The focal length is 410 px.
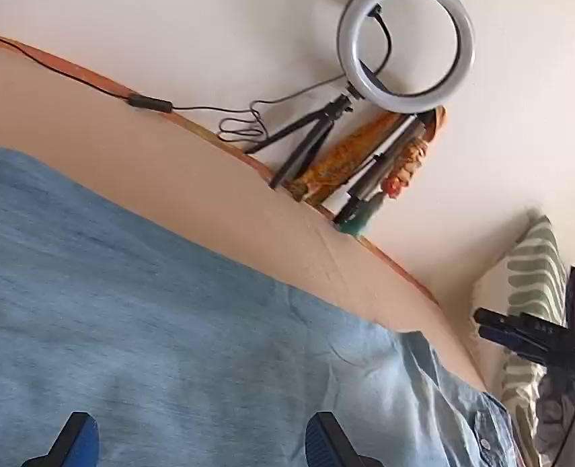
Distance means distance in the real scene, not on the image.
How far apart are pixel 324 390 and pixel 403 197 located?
0.632m

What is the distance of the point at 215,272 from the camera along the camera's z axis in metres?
0.318

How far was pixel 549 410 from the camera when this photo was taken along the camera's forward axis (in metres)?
0.242

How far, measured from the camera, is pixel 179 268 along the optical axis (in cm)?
29.2

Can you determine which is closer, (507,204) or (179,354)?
(179,354)

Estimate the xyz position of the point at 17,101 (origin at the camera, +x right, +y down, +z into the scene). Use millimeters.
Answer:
(-252, -144, 331)

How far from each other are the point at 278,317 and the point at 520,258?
2.780ft

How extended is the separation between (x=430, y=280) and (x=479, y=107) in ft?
1.542

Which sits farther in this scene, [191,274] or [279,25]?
[279,25]

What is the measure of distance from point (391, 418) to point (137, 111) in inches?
18.06

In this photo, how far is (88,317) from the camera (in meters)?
0.194

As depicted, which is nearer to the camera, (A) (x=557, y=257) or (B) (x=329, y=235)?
(B) (x=329, y=235)

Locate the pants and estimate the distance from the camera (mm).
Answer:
(49, 295), 186 mm

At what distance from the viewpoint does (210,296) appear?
0.290 metres

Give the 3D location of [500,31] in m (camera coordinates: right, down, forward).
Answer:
(0.419, -0.398, 0.652)

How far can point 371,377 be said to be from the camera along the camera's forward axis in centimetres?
36.3

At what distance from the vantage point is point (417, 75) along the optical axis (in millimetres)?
700

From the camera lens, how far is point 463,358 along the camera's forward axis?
2.531 feet
